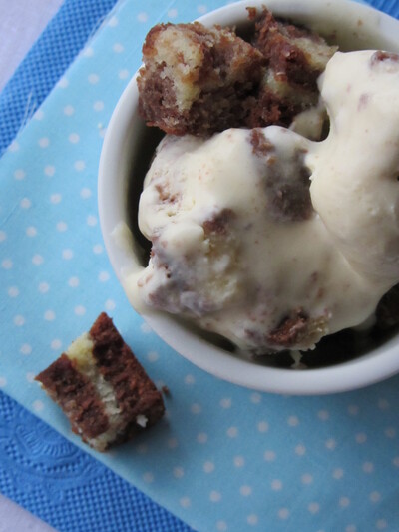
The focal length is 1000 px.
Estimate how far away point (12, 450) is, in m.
0.28
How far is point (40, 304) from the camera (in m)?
0.28
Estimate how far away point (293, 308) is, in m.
0.21
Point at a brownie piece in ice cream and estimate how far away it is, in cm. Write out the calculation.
Position in the image: (103, 387)
Edge pixels: (75, 340), (132, 436)
Size in the image = sqrt((132 - 75)**2 + (436 - 340)**2) = 112 px
Actual size ~ 3.0 cm
Depth = focal length * actual size / size in the image = 1000 * 3.0 / 112 = 26.8 cm
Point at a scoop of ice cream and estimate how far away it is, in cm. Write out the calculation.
Position in the image: (243, 243)
Edge pixels: (160, 145), (325, 332)
Size in the image = sqrt((325 - 160)**2 + (332 - 145)**2) = 249 px
Actual size ~ 5.3 cm
Depth = focal length * actual size / size in the image = 1000 * 5.3 / 249 = 21.3 cm
